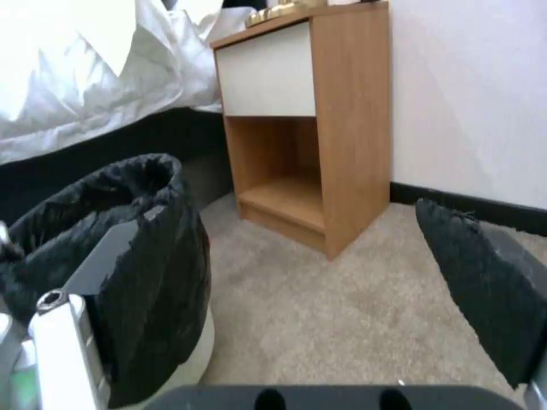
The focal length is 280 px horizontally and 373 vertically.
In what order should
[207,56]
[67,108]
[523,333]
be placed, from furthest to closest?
[207,56]
[67,108]
[523,333]

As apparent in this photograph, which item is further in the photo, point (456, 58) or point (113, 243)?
point (456, 58)

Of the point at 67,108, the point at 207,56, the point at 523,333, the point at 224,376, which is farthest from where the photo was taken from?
the point at 207,56

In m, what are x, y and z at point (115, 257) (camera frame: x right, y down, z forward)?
(-0.047, 0.012, 0.083)

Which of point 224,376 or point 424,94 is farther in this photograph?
point 424,94

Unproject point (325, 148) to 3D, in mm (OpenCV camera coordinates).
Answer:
(117, -99, 639)

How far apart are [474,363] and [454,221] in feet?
1.486

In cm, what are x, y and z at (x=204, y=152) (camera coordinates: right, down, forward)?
(-24.5, -14.1, 98.4)

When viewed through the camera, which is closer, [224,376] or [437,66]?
[224,376]

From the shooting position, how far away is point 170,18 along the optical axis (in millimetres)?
811

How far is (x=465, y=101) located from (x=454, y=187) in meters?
0.173

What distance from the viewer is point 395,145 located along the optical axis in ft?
2.768

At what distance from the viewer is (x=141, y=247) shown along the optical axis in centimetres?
9.3

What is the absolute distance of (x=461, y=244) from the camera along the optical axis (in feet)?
0.316

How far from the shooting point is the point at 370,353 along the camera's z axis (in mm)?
481

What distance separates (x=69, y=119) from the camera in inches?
26.04

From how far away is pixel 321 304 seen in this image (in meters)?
0.596

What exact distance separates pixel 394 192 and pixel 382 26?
369mm

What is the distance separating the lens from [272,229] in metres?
0.891

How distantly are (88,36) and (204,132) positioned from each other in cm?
38.7

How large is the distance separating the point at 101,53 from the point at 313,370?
0.682 meters

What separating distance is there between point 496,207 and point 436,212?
0.764m

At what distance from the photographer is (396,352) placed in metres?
0.471
